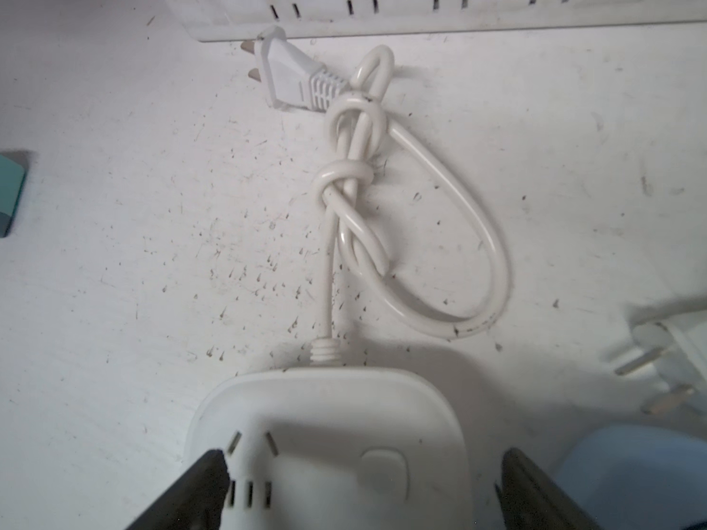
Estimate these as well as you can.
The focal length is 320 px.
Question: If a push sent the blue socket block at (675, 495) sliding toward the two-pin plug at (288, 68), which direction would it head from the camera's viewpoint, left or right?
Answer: left

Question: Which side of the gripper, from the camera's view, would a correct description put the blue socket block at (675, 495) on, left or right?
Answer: right

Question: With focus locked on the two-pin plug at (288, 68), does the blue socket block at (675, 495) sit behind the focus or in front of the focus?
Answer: in front of the focus

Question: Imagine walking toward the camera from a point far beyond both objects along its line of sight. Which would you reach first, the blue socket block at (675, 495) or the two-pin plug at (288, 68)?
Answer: the two-pin plug

